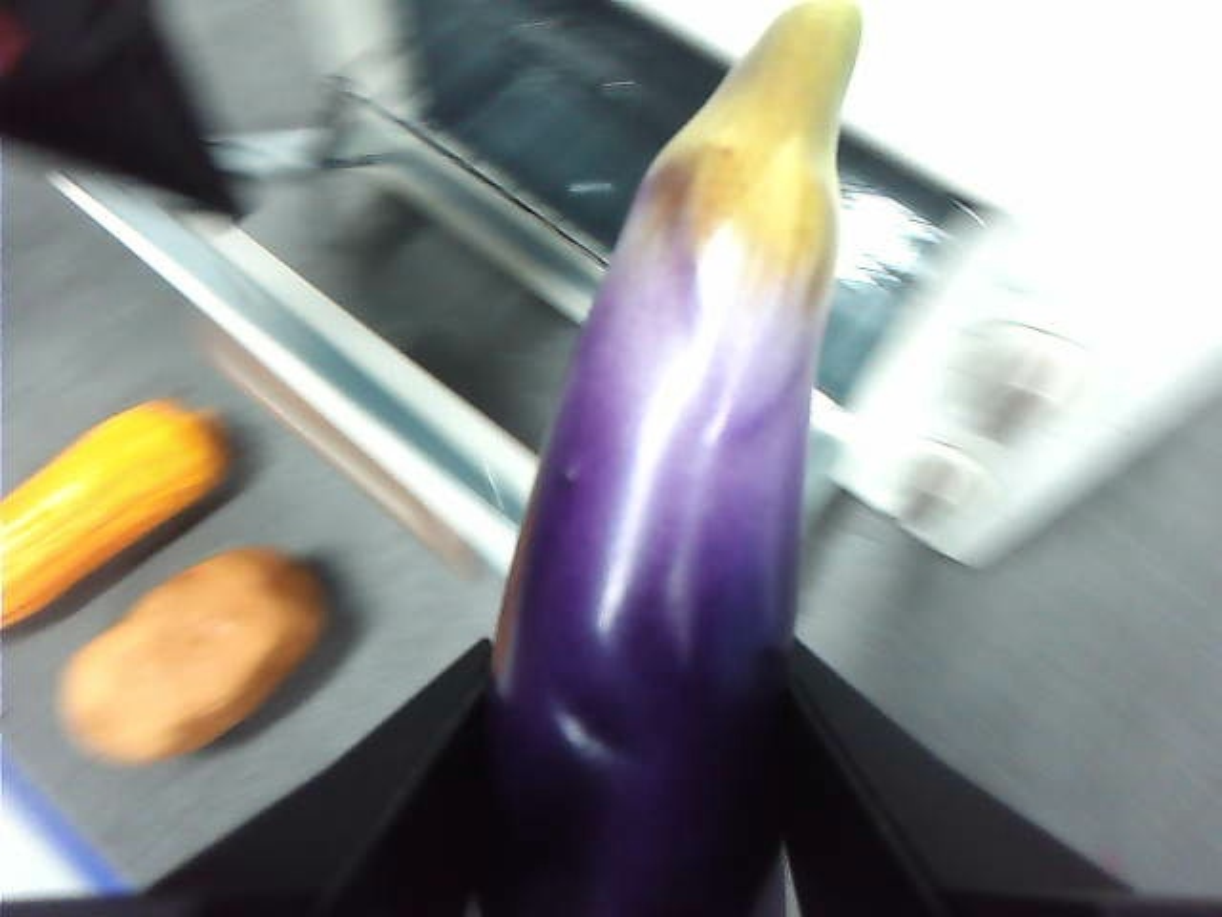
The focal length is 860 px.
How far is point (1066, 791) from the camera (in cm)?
36.0
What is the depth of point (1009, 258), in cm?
23.8
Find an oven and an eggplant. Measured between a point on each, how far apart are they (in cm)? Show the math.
Oven: at (993, 440), depth ≈ 29.5 cm
Eggplant: at (669, 537), depth ≈ 8.6 cm
Difference in the image plane ≈ 12.2 cm
Depth difference = 29.5 - 8.6 = 20.9 cm
Total distance = √(difference in the image plane² + depth difference²) = √(12.2² + 20.9²) = 24.2 cm
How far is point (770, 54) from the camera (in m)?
0.11
